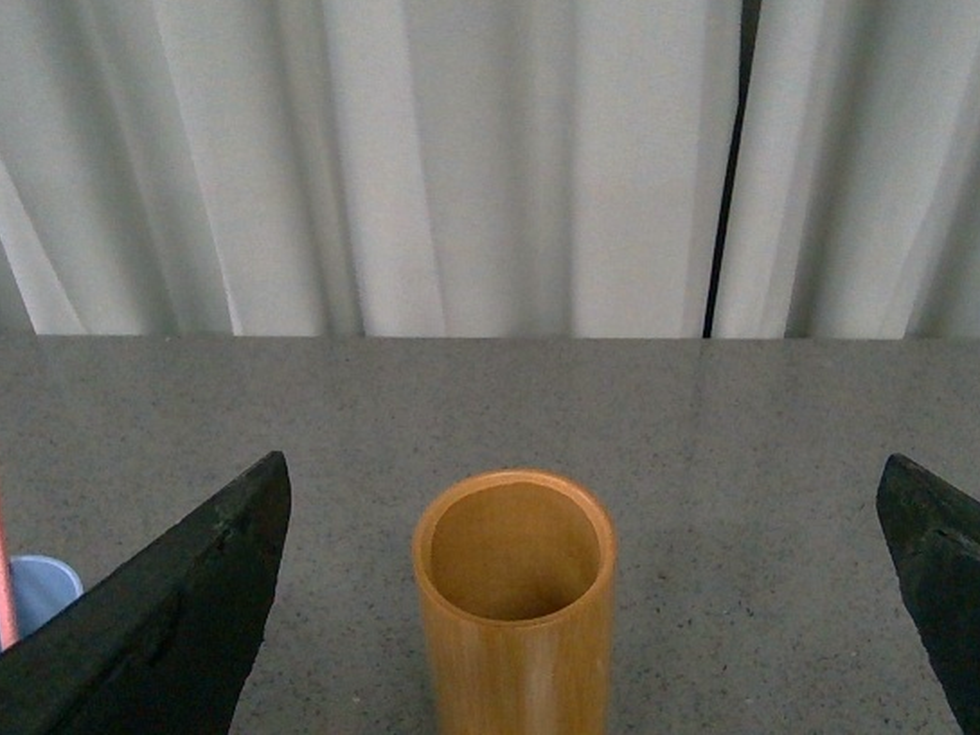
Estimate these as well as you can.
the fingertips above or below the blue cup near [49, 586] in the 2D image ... above
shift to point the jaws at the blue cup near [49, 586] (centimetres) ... 21.1 to the left, 19.0 down
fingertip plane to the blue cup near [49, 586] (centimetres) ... 13.2
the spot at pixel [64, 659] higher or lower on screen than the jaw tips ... lower
